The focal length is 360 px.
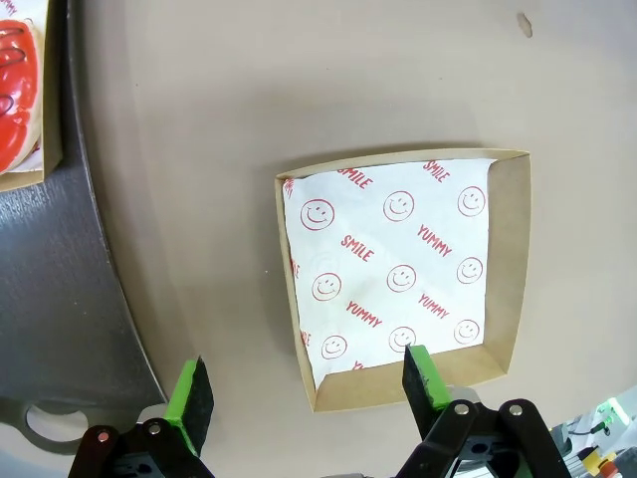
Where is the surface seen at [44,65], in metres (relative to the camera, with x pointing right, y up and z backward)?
(-0.134, 0.091, -0.128)

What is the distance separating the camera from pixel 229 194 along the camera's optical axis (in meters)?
0.193

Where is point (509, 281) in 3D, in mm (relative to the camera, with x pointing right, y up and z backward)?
(121, -22, -199)

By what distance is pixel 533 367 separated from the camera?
9.87 inches

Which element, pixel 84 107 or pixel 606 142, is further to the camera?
pixel 606 142

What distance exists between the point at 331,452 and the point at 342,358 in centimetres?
10.6

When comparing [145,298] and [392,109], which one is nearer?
[392,109]

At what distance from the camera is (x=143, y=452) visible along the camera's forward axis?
0.081m

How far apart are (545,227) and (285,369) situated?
0.203 meters

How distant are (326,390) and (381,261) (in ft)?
0.294

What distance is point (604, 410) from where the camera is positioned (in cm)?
46.0

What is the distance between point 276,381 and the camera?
23.6 cm

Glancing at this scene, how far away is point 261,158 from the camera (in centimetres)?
18.8

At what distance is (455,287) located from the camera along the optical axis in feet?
0.700

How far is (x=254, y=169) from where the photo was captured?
19.0 cm

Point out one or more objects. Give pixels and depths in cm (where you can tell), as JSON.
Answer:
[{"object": "red donut", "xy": [13, 60]}, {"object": "empty paper-lined box", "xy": [399, 269], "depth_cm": 20.7}]

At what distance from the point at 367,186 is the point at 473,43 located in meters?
0.108

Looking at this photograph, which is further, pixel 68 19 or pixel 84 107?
pixel 84 107
